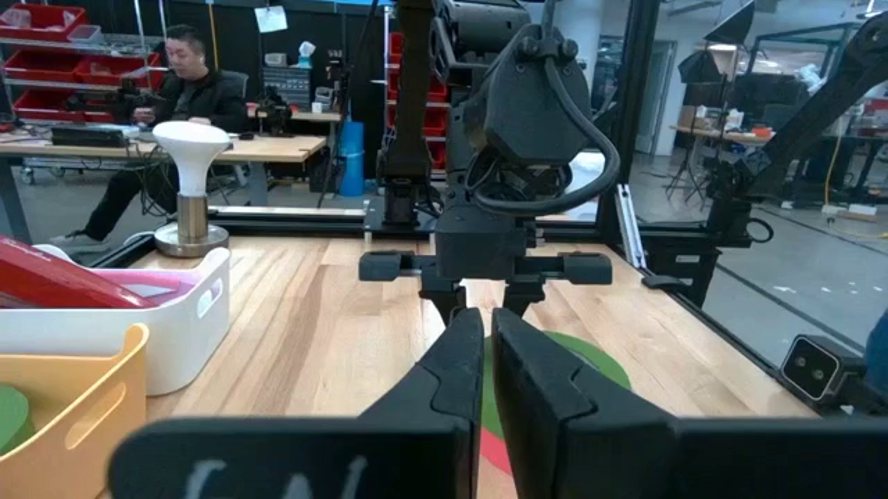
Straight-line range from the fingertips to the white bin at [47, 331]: 36.5 cm.
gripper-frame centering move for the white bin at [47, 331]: Left: 29.8 cm / down: 10.7 cm.
